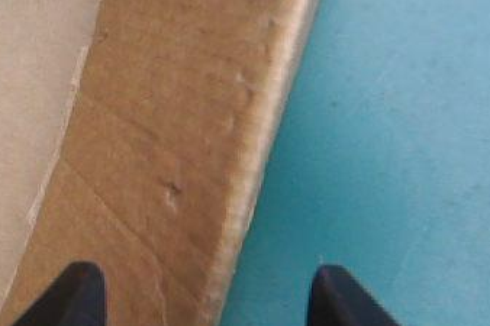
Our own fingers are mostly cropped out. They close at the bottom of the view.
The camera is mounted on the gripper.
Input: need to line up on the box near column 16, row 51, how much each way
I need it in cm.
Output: 6.4 cm left and 1.0 cm up
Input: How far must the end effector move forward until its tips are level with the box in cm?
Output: about 13.7 cm
